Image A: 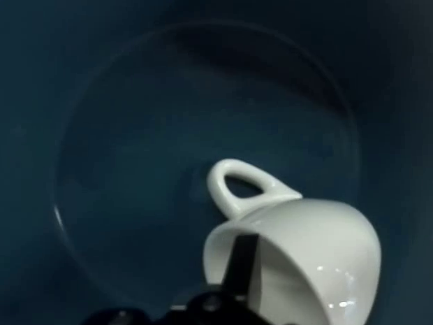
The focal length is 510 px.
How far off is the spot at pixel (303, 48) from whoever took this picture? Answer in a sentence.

Its depth is about 7.4 inches.

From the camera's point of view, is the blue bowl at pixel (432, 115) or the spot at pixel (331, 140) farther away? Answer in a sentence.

The spot at pixel (331, 140) is further.

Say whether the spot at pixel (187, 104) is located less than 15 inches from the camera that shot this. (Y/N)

Y

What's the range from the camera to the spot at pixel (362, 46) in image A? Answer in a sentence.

It's roughly 6.9 inches from the lens.

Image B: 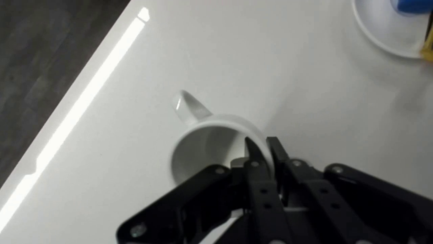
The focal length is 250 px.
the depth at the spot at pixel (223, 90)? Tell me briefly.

Depth: 9.7 inches.

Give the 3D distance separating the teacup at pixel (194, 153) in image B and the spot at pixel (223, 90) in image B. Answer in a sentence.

It's about 3.6 inches.

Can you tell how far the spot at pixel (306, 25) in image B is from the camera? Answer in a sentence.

The depth is 9.5 inches.

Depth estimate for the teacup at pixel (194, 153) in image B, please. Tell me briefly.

Somewhere near 7.0 inches.

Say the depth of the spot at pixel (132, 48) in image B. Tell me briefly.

Close to 9.9 inches.

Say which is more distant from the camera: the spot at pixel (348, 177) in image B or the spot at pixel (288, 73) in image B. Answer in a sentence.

It would be the spot at pixel (288, 73) in image B.

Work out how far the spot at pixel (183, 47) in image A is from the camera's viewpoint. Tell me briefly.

Roughly 7.2 inches from the viewpoint.

